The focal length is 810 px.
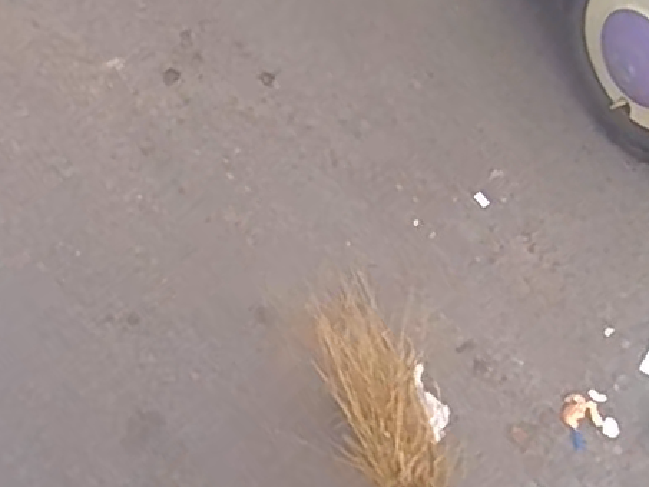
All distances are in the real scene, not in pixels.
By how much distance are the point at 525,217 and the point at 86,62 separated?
0.831 metres

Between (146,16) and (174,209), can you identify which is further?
(146,16)

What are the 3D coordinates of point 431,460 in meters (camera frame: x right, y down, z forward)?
(0.137, 0.277, 1.030)

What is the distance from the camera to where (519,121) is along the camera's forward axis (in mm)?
1401

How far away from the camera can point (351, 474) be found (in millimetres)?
1174

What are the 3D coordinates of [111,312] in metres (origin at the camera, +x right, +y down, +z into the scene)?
(-0.337, 0.110, 1.312)

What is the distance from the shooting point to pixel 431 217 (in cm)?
134.4

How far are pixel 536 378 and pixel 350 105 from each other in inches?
22.45

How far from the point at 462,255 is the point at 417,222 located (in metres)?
0.093

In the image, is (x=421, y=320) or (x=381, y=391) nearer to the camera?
(x=381, y=391)

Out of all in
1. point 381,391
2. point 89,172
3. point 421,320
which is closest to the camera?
point 381,391

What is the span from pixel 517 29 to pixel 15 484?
3.723 ft

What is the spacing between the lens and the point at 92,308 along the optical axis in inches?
51.81

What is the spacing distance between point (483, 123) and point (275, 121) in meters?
0.365

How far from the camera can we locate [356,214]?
136.2cm

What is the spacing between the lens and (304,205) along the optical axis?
1.379 meters

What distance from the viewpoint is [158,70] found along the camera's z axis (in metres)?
1.472

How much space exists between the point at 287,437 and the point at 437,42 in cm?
75.6

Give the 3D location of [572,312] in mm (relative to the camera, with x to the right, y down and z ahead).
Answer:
(398, 112, 1278)

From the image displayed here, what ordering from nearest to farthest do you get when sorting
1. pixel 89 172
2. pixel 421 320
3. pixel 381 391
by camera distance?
pixel 381 391 < pixel 421 320 < pixel 89 172

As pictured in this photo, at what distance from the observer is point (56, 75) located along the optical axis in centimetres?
148.8

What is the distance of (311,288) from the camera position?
1.291 meters

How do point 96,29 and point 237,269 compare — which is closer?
point 237,269
